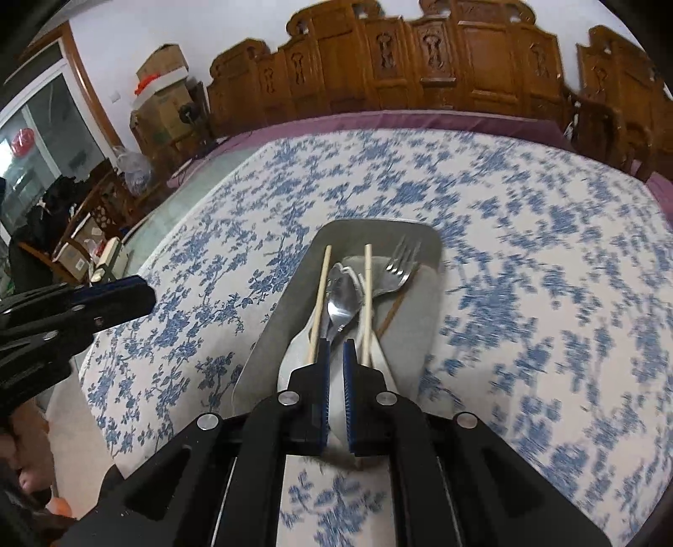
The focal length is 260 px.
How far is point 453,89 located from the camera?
789 mm

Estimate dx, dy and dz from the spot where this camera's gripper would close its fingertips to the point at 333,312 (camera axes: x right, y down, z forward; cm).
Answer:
(-0.2, -1.3, 9.1)

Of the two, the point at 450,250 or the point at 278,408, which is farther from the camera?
the point at 450,250

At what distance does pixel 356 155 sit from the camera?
0.467 meters

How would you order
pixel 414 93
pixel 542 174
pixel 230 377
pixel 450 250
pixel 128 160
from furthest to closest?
pixel 128 160, pixel 414 93, pixel 542 174, pixel 450 250, pixel 230 377

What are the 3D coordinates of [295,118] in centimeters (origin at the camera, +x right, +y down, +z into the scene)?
(-21.9, -93.0, 122.9)

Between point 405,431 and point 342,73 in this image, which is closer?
point 405,431

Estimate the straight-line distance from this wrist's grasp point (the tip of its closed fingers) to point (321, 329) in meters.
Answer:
0.105

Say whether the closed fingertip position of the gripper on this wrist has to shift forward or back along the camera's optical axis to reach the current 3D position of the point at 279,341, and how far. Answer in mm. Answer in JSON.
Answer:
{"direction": "forward", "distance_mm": 85}

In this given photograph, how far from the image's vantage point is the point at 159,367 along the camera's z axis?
10.61 inches

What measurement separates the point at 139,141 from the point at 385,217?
6.903 feet

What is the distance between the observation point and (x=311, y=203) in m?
0.393

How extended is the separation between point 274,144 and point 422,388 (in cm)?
70.9

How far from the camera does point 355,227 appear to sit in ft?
0.853

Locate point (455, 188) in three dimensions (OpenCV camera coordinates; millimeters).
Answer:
(175, -138, 329)

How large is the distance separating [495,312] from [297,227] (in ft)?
0.902

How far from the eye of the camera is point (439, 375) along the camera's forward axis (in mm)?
189

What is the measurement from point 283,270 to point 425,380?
0.678 ft

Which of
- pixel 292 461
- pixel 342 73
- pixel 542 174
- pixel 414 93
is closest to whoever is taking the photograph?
pixel 292 461

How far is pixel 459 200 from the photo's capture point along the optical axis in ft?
1.022

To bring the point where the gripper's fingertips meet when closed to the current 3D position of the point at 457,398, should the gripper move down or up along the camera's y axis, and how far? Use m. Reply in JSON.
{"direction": "down", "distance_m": 0.053}

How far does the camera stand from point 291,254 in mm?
328

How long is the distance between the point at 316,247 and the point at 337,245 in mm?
31

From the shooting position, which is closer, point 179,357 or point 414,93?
point 179,357

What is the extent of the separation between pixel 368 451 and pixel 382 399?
18mm

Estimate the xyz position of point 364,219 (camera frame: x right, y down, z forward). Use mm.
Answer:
(29, -63, 250)

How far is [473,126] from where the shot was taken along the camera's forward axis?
2.305 feet
